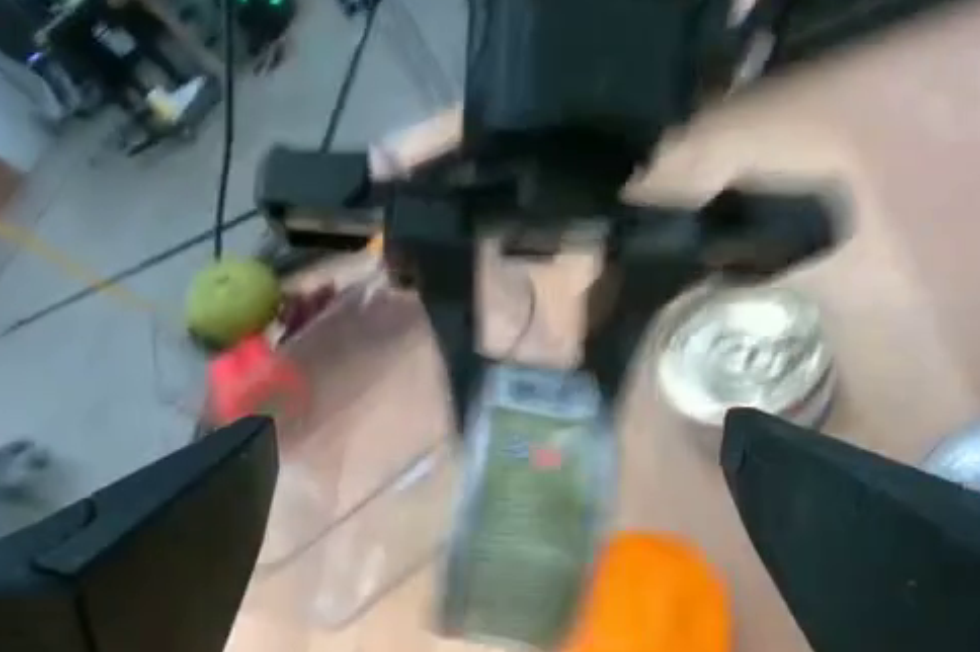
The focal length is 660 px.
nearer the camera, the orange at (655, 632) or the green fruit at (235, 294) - The orange
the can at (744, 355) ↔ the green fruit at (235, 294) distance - 0.39 m
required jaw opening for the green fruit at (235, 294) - 0.07 m
